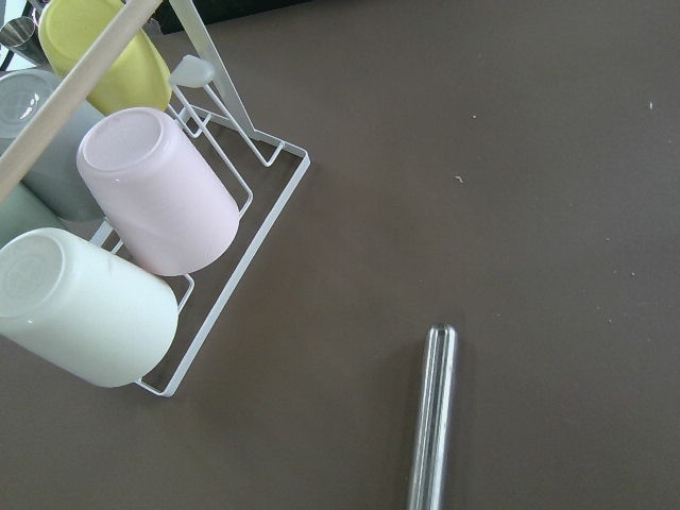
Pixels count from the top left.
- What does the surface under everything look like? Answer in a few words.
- A plain dark brown surface
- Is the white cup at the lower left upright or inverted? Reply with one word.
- Inverted
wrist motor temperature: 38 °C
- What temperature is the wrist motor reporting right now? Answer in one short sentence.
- The wrist motor is reporting 38 °C.
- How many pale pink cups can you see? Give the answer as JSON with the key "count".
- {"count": 1}
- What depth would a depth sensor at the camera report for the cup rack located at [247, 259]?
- About 40.3 cm
